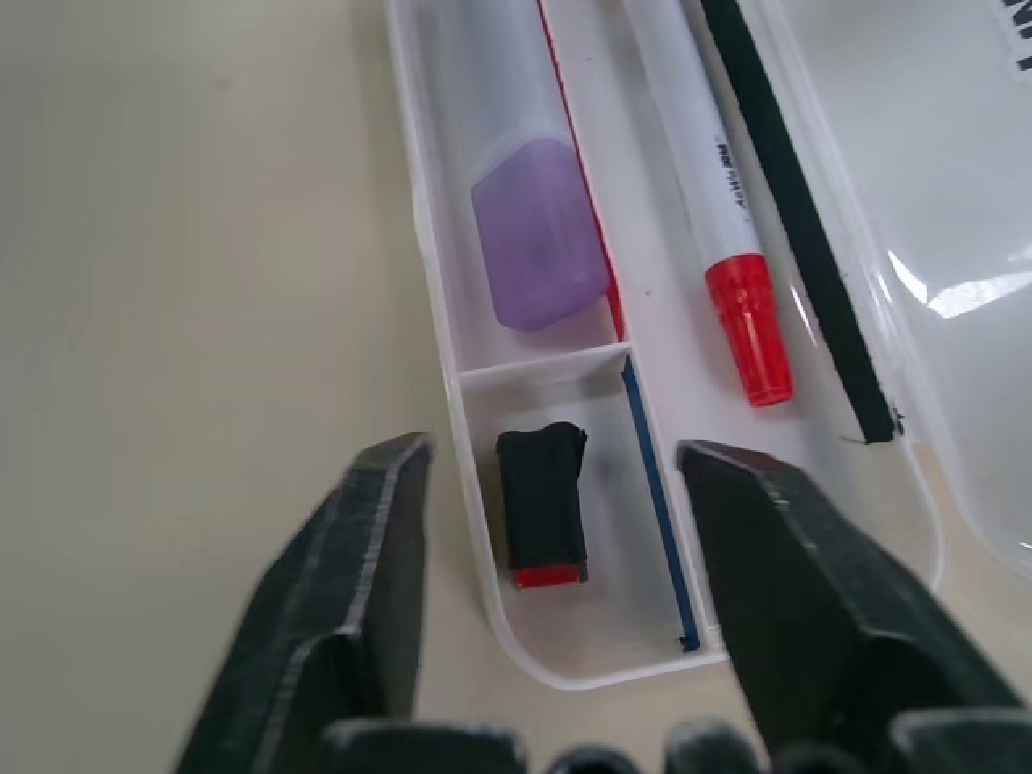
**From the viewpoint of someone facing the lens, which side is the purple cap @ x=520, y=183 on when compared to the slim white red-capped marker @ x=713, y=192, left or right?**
Right

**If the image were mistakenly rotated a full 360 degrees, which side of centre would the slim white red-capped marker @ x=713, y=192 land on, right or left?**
Right

